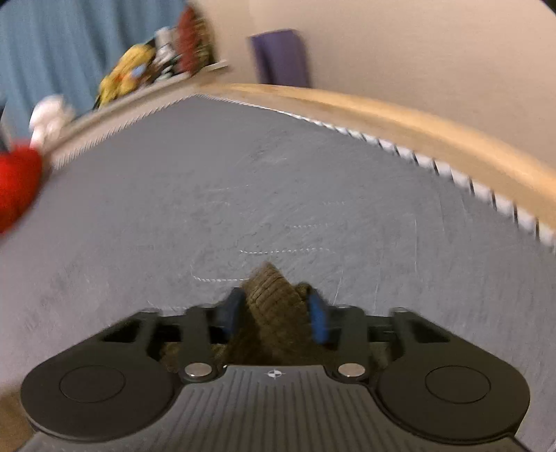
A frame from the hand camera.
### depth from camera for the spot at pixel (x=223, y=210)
Around 0.302 m

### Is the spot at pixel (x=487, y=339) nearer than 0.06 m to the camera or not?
No

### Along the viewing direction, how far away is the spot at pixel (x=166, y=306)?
Around 0.210 m

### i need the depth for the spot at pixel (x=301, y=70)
Around 0.913 m

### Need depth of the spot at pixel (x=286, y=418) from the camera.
Around 0.042 m

